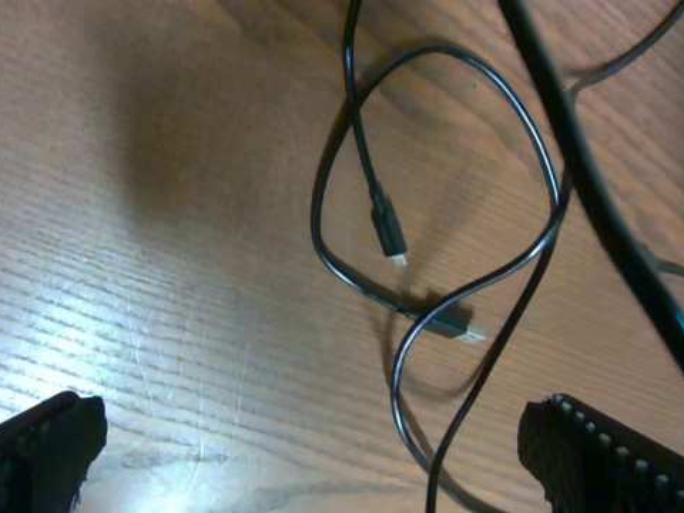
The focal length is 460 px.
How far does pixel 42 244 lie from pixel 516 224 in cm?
22.6

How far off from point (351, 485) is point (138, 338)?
0.136 m

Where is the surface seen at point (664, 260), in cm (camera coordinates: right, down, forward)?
(19.9, 0.2, 29.6)

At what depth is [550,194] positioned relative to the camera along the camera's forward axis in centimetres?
25.7

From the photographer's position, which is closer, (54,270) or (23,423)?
(23,423)

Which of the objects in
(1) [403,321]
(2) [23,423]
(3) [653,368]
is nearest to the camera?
(2) [23,423]

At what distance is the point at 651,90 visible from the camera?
269 millimetres

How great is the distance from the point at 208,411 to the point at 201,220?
0.089 metres

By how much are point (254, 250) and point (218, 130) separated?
0.176 ft

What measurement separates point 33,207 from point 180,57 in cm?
8.3

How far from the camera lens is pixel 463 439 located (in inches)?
10.45

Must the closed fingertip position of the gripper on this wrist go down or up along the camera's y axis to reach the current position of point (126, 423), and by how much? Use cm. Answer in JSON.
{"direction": "down", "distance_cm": 4.1}

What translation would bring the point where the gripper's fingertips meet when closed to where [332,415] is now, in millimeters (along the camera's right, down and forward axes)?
(2, 47, 139)

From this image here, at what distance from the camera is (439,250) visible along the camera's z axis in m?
0.239

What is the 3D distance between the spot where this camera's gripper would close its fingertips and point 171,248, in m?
0.125

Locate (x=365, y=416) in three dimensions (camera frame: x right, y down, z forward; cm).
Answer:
(1.2, 8.3, 24.1)

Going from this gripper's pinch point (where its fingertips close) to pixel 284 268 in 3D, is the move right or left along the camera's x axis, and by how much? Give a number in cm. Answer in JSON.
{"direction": "left", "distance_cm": 2.0}

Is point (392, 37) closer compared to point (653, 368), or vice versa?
point (392, 37)

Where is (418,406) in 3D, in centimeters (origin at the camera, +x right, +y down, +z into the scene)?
(4.0, 8.1, 25.1)

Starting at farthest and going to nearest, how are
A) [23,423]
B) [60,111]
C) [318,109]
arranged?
[318,109]
[60,111]
[23,423]

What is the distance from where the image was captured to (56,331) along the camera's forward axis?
18.3cm

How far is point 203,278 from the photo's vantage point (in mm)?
200

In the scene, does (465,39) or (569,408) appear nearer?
(569,408)

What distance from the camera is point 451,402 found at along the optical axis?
0.847 feet

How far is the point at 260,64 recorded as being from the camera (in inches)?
7.63

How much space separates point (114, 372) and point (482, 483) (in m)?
0.216

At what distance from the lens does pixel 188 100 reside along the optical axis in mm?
186
